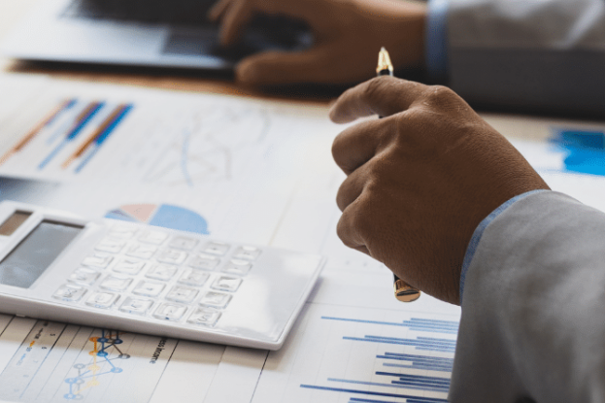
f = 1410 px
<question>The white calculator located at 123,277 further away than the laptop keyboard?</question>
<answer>No</answer>
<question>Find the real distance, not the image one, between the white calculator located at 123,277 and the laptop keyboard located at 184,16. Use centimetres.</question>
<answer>43.2</answer>
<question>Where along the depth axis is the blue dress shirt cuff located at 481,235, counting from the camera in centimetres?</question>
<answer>65.7</answer>
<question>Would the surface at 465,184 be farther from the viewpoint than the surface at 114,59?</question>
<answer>No</answer>
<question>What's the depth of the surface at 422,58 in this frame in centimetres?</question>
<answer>102.0</answer>
